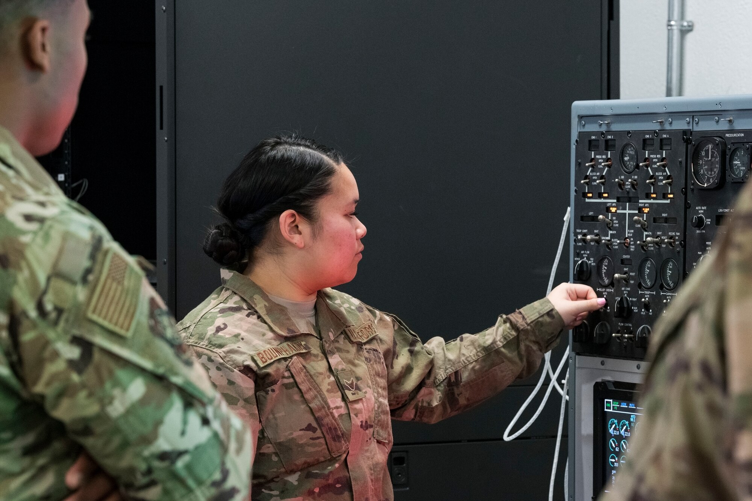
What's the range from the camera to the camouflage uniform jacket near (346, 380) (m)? 1.942 m
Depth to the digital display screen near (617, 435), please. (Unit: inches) 78.0 in
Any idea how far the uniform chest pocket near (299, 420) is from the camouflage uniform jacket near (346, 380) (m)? 0.103 m
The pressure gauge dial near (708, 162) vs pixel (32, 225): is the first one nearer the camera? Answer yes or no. no
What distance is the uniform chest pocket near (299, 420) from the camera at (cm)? 188.6 cm
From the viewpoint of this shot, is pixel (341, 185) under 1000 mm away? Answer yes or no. no
